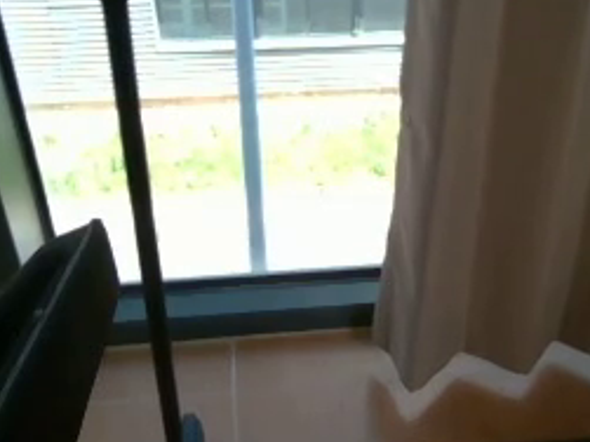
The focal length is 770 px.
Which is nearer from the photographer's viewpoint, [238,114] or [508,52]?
[508,52]

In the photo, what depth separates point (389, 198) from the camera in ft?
4.626

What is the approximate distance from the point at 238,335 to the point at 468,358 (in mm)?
426

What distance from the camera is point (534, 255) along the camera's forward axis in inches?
45.81

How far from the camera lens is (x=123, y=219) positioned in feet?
4.584

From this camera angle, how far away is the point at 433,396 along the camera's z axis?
131.4cm

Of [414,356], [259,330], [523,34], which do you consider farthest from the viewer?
[259,330]

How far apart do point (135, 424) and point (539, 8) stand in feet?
2.917

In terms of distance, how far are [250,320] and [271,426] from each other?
8.92 inches

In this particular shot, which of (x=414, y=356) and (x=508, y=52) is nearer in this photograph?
(x=508, y=52)

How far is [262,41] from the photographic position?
1226mm

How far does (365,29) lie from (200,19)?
0.830ft

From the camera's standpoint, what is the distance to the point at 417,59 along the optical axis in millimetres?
1007

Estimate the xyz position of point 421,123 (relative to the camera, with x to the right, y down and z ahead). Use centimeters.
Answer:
(17.2, -13.1, 103.8)

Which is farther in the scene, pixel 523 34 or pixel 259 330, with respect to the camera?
pixel 259 330

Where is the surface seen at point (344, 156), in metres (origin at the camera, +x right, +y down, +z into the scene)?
(0.089, -0.112, 1.352)

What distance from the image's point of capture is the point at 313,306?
1420 mm

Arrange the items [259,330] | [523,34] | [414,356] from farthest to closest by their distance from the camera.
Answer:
1. [259,330]
2. [414,356]
3. [523,34]

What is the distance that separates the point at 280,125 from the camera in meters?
1.312

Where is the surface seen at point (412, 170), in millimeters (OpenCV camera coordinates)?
(168, -72, 1091)

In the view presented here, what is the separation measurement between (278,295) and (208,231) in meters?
0.176

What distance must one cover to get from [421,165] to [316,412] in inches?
18.87

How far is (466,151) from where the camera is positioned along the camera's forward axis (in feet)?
3.548
